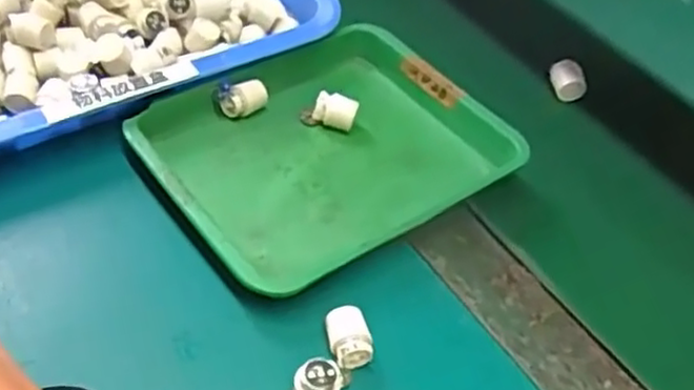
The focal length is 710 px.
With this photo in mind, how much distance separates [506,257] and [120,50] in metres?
0.273

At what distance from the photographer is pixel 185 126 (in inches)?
18.20

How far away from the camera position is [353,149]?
0.481 m

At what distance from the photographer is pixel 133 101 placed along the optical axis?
0.431m

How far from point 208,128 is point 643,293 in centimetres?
28.3

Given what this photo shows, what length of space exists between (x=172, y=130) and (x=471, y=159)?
19.1cm

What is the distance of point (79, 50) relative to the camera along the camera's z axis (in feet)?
1.504

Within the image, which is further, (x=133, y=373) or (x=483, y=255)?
(x=483, y=255)

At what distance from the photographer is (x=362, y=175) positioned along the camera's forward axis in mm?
465

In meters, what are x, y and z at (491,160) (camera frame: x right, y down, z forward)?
(0.087, -0.021, 0.468)

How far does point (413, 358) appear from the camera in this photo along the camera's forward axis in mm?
379

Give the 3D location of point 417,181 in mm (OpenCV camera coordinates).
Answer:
(42, -8, 463)

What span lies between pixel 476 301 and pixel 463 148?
0.110 meters

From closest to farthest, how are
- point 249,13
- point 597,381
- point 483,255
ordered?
point 597,381 → point 483,255 → point 249,13

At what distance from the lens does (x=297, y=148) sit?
18.45 inches

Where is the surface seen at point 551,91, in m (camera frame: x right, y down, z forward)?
(0.152, -0.078, 0.584)

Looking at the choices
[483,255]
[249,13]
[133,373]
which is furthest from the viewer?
[249,13]

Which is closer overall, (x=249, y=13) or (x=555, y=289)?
(x=555, y=289)

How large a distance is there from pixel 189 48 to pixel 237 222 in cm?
15.2

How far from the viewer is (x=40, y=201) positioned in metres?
0.408

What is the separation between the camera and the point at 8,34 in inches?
17.95

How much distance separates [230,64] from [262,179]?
8.4 cm

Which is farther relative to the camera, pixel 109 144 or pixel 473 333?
pixel 109 144
